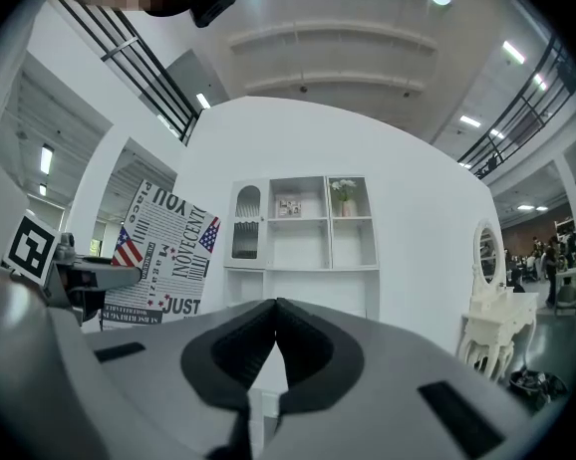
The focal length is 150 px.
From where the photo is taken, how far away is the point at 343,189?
96.2cm

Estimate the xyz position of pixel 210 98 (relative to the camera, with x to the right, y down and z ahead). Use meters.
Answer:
(-1.787, -3.165, 2.590)

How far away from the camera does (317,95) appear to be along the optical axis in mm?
3156

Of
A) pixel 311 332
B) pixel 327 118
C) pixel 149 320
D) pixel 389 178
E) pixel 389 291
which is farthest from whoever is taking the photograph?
pixel 327 118

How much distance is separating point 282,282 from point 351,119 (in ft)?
5.877

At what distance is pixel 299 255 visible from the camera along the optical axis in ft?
3.692

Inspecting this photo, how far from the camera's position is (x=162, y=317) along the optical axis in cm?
18.2

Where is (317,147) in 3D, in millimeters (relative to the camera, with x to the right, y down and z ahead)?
(288, -780, 1316)

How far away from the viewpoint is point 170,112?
1422 millimetres

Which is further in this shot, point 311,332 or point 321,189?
point 321,189

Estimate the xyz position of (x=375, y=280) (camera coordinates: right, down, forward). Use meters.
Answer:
(0.546, 0.313, 0.853)

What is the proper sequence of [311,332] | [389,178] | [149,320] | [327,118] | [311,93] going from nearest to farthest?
[311,332], [149,320], [389,178], [327,118], [311,93]

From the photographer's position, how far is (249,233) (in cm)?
95.8

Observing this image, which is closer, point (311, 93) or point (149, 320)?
point (149, 320)

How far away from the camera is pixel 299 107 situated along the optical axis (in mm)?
1530

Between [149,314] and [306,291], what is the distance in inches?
39.51

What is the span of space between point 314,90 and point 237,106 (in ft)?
9.681

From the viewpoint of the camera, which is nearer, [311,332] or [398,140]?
[311,332]

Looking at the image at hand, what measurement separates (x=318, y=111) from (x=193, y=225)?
76.09 inches

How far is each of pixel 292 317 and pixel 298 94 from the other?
4.795 metres

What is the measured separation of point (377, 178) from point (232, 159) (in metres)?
1.408

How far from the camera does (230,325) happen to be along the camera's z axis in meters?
0.068

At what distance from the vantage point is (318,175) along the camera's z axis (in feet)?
3.278
